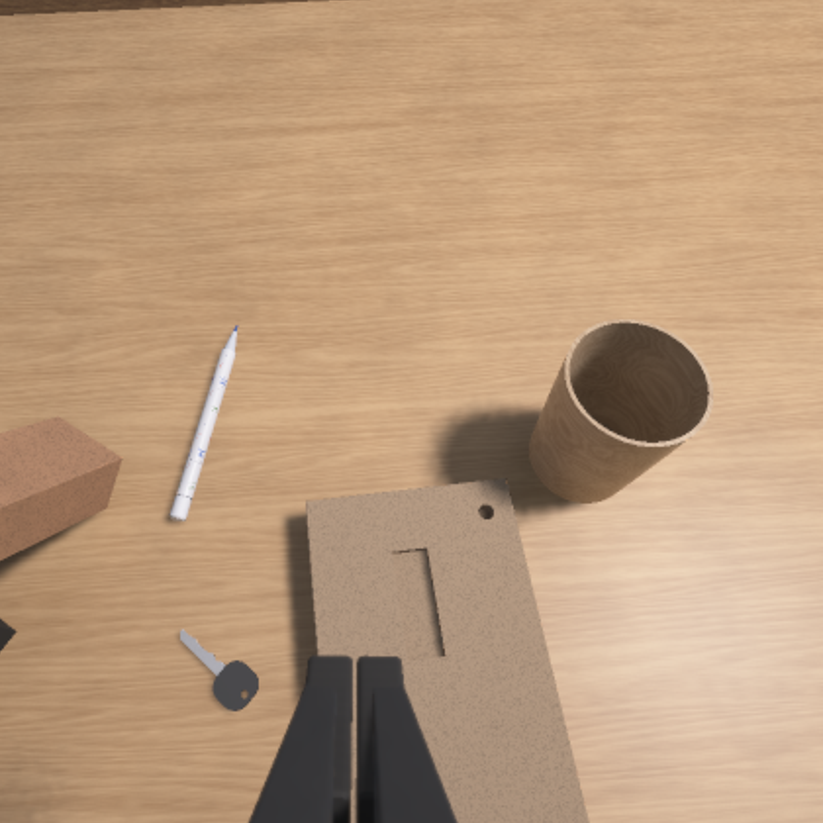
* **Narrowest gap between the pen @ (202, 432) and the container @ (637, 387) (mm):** 199 millimeters
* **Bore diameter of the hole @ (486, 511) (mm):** 9 millimeters
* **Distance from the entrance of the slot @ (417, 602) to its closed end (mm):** 5 millimeters
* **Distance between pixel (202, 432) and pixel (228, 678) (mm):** 142 millimeters
